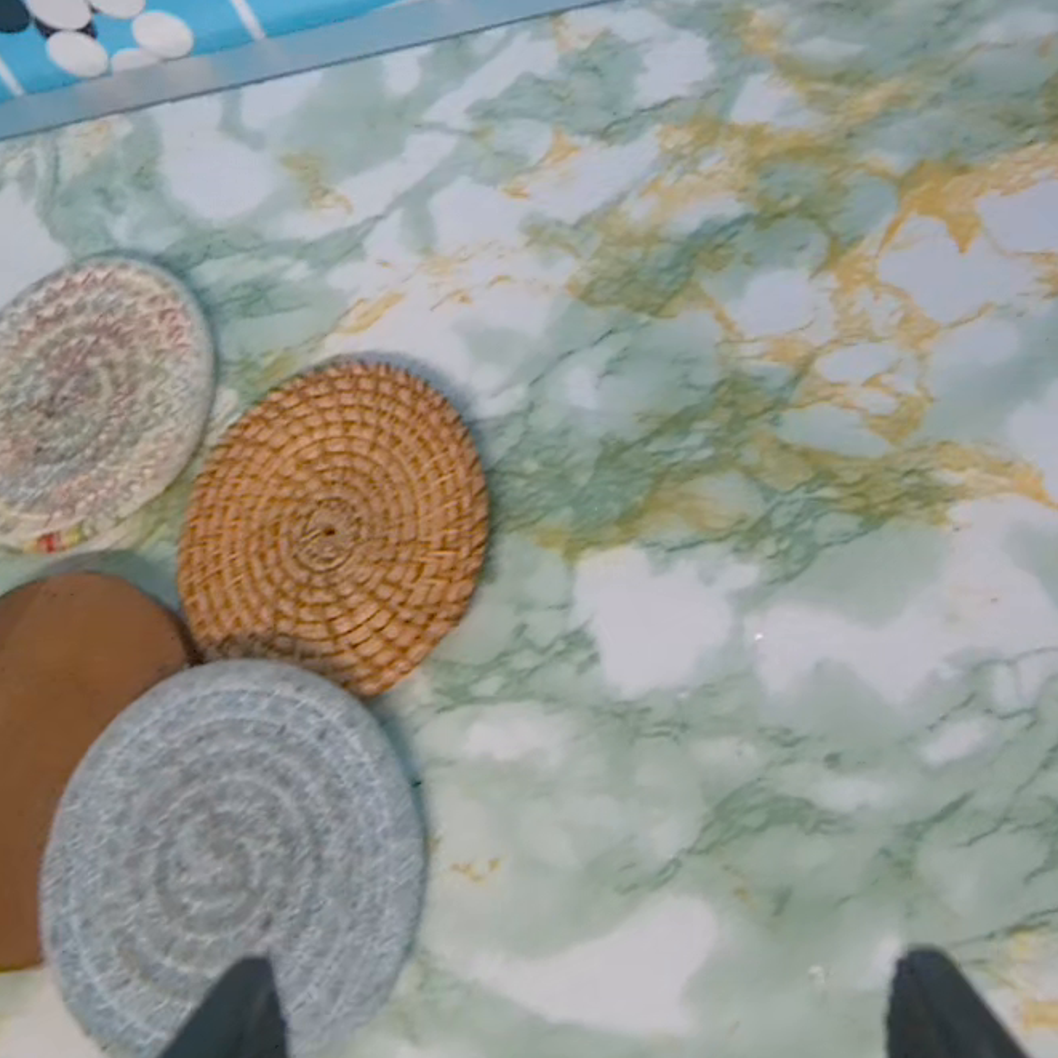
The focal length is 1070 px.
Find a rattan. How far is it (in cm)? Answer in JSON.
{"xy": [335, 525], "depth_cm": 33.9}
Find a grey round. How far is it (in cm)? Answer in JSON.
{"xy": [234, 844], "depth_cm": 30.0}
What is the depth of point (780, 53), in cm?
37.7
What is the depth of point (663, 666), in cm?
30.2
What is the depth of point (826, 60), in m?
0.372
